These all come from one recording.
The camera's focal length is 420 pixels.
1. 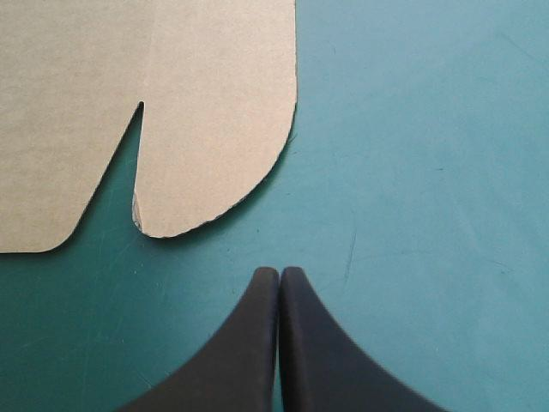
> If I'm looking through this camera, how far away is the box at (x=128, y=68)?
0.287 m.
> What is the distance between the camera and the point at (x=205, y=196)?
0.247 m.
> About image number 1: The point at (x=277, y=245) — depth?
0.234 m.
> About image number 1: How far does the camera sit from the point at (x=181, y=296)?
0.227 m.
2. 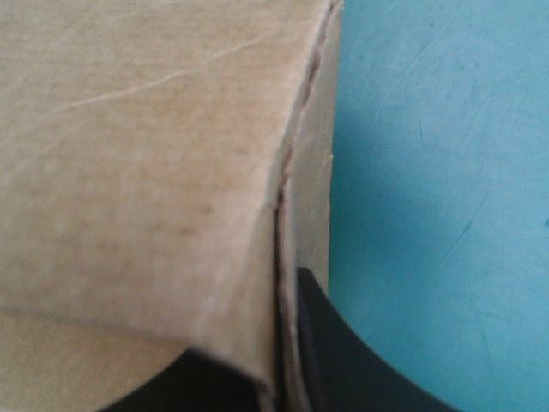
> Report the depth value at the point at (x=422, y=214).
0.231 m.
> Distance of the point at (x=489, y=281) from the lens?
0.223 m.
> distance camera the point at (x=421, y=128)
0.230 m.
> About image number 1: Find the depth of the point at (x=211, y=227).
0.241 m.
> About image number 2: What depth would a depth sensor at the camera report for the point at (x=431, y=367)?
0.233 m.
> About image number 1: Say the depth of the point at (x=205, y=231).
0.240 m.
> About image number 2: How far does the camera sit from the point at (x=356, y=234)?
0.241 m.
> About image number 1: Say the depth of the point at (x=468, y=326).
0.212 m.
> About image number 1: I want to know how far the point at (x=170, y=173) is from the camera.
0.255 m.
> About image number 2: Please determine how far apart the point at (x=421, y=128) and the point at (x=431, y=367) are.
0.130 m.
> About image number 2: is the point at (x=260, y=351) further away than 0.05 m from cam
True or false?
True.
